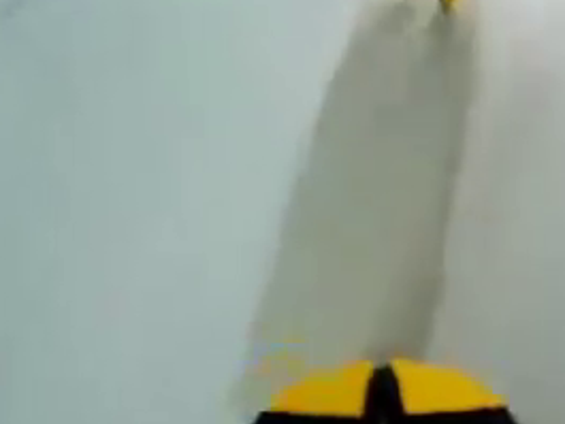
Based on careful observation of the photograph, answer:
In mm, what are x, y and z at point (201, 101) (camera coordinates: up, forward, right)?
(57, 230, -45)

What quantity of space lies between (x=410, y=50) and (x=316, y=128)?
6.6 centimetres

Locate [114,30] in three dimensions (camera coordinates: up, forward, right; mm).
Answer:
(119, 276, -123)

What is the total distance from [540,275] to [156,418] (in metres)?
0.171

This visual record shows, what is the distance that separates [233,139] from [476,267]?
127 mm

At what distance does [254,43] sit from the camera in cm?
23.8

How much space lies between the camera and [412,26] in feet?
0.717

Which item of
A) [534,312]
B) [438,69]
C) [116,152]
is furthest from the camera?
[116,152]

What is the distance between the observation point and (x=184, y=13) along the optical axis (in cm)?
26.4

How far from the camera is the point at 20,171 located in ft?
0.813

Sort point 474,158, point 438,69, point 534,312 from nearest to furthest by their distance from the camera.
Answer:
point 534,312 → point 474,158 → point 438,69

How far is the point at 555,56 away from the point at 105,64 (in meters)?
0.270

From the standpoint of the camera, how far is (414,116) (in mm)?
197

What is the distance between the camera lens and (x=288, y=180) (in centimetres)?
20.0

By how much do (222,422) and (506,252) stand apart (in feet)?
0.443

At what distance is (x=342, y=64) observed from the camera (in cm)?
21.8

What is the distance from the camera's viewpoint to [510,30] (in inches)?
8.02

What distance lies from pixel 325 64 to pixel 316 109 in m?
0.028

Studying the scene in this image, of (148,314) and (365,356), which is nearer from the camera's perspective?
(365,356)

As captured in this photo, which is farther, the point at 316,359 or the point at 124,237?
the point at 124,237

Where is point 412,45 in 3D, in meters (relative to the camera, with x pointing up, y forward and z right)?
(0.087, 0.214, 0.066)

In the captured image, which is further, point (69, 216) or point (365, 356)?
point (69, 216)

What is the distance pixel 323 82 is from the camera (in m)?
0.217
